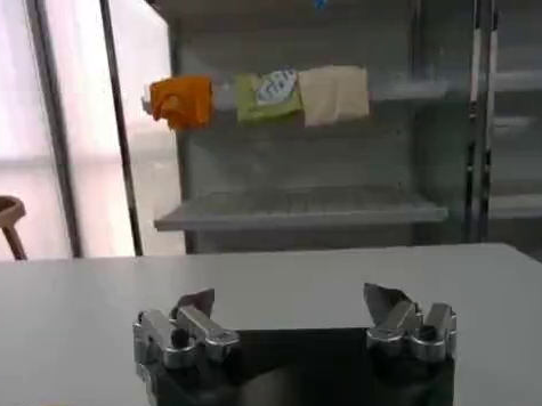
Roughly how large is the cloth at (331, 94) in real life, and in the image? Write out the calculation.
Actual size ≈ 18.9 cm
Edges: (301, 99), (366, 89)
Size in the image = √((366 − 301)² + (99 − 89)²) = 66 px
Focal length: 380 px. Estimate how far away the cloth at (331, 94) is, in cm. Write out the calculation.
Depth = focal length × actual size ÷ size in the image = 380 × 18.9 ÷ 66 = 108.8 cm
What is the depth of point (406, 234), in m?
1.50
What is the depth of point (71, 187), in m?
1.87
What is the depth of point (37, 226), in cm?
195.5
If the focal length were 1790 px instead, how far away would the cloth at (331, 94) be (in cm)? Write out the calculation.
Depth = focal length × actual size ÷ size in the image = 1790 × 18.9 ÷ 66 = 512.6 cm
